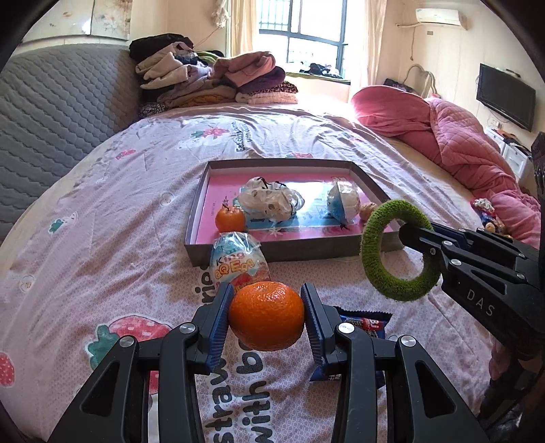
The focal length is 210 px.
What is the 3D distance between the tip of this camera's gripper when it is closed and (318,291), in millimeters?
96

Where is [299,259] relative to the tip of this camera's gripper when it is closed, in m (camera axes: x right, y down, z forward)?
(0.035, -0.005, 0.113)

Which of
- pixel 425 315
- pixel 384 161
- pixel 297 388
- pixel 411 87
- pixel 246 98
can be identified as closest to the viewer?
pixel 297 388

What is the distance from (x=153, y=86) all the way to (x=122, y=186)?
982mm

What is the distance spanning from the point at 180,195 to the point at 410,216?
1.083ft

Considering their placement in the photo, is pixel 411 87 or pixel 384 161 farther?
pixel 411 87

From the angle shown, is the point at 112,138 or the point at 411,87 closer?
the point at 112,138

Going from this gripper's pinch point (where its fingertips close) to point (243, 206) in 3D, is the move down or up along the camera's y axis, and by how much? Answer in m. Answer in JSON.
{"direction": "up", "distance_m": 0.070}

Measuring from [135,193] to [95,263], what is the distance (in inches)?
6.65

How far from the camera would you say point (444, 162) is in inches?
19.94

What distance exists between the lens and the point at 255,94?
1024 millimetres

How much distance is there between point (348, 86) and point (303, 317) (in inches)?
128.83

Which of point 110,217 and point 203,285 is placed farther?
point 110,217

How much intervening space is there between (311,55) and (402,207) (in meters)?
3.705

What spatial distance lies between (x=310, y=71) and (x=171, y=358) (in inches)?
130.41

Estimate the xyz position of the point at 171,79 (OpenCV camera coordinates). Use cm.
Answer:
(-55.6, -88.2, 86.4)

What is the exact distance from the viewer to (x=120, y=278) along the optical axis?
0.676 ft

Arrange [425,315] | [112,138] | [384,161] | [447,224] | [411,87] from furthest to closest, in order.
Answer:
1. [411,87]
2. [112,138]
3. [384,161]
4. [447,224]
5. [425,315]

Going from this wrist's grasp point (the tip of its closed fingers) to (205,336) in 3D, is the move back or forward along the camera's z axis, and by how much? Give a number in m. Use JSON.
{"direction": "back", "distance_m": 0.057}

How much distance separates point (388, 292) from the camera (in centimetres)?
12.7

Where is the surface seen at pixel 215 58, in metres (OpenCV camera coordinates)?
(-0.470, -1.535, 1.316)

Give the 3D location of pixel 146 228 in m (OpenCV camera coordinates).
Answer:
(-0.178, -0.007, 0.269)

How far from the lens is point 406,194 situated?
367 mm

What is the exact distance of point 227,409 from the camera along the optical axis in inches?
4.79

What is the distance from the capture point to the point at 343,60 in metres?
2.451

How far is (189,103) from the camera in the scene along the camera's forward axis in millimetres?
1012

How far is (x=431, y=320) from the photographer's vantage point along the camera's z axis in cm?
17.7
